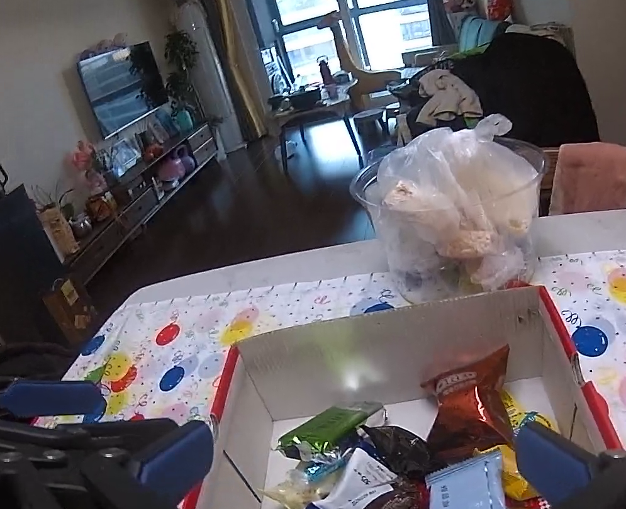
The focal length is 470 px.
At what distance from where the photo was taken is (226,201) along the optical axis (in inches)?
133.18

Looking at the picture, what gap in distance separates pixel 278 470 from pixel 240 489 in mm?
63

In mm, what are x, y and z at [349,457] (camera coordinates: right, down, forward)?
(25, 149, 323)

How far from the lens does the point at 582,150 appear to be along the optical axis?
72.9 cm

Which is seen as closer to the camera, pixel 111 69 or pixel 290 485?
pixel 290 485

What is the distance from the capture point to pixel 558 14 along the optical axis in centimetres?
175.7

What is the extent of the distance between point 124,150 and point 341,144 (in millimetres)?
1756

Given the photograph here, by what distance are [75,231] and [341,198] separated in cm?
165.1

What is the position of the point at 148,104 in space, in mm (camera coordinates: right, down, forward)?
(-1454, -1331, 3802)

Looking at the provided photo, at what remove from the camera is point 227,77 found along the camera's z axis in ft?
14.403

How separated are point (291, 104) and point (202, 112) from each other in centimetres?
135.0

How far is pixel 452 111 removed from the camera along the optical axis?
1.748 m

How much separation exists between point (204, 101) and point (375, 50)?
171.5cm

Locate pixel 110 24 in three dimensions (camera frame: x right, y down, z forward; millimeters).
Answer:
(-1751, -1989, 3388)

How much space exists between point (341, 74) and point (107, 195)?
224.1cm

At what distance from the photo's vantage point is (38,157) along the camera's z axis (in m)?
2.661

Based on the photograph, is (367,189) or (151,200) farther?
(151,200)

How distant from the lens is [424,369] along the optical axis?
39.5cm

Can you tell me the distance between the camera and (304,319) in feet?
1.918

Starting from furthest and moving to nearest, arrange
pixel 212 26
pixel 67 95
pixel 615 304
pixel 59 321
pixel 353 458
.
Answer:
pixel 212 26
pixel 67 95
pixel 59 321
pixel 615 304
pixel 353 458

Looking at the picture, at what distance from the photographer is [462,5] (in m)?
3.666

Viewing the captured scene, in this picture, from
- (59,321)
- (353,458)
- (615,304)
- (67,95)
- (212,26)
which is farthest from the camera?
(212,26)

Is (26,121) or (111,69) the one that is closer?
(26,121)
